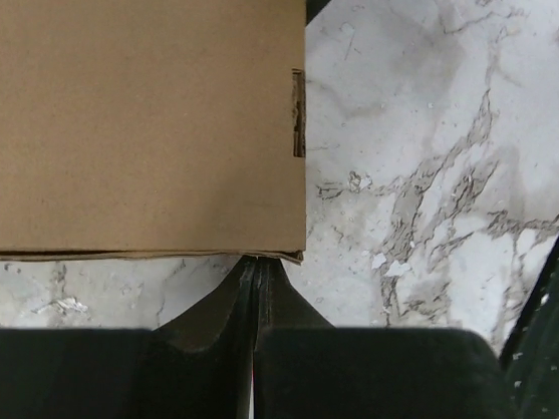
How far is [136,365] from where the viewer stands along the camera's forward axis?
1.24 inches

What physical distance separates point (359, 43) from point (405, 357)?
197mm

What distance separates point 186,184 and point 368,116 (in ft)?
0.376

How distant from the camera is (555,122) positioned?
230 millimetres

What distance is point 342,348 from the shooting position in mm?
33

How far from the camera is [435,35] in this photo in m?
0.214

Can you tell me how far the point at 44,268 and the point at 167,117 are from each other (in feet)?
0.273

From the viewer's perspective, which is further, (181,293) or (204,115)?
(181,293)

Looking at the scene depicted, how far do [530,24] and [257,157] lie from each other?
0.214m

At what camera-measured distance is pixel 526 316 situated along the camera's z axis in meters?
0.208

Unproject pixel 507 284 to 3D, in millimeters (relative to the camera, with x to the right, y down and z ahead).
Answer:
(121, 40, 207)

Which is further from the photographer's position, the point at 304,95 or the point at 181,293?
the point at 181,293

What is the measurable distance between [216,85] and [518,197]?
18.1 centimetres

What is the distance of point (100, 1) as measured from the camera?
0.382 ft

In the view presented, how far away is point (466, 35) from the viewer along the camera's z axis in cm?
22.0

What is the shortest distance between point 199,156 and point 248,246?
0.031m

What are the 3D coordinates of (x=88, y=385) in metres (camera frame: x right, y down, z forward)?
(-0.015, 0.014, 0.030)

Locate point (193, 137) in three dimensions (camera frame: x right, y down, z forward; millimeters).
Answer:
(-26, -22, 119)

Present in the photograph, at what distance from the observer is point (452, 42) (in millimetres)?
217

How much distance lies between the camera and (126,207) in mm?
112

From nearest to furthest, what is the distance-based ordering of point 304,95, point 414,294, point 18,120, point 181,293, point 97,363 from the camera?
point 97,363 < point 18,120 < point 304,95 < point 181,293 < point 414,294

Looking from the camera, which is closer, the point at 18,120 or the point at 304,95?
the point at 18,120

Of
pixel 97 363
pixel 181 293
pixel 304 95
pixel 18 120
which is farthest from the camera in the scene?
pixel 181 293
